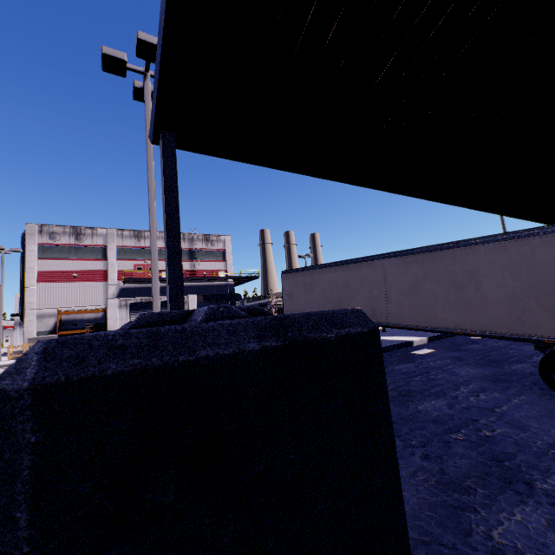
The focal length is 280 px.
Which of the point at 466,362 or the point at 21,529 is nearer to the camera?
the point at 21,529

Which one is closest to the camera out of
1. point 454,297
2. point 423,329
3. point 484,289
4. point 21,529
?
point 21,529

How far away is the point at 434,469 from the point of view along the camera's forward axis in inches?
167

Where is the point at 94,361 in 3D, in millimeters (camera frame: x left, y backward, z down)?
(347, -527, 159)

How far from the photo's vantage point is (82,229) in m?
35.1

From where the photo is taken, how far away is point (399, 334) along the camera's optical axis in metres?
15.0

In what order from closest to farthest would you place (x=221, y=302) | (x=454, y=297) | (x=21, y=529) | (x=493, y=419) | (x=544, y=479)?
(x=21, y=529), (x=544, y=479), (x=493, y=419), (x=454, y=297), (x=221, y=302)

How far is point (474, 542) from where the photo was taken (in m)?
3.00

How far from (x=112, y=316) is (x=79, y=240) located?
13.4 metres

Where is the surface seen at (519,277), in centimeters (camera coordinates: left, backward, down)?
(-621, -714, -1)

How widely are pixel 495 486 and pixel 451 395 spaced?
3.61 m

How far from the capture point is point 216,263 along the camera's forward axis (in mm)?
43125

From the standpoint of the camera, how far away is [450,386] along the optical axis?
7.71 m

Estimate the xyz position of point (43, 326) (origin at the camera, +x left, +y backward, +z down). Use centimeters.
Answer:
(2667, -3167, 559)

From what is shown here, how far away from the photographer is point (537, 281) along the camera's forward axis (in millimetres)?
6832

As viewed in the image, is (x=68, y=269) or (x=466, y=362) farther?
(x=68, y=269)

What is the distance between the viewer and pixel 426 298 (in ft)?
30.4

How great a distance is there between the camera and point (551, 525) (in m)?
3.14

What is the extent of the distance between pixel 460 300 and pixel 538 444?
437 cm

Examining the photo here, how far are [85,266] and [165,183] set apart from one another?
120ft

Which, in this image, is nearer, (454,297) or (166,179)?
(166,179)

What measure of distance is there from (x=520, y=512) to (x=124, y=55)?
13.0 m

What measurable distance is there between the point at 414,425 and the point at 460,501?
2119 mm
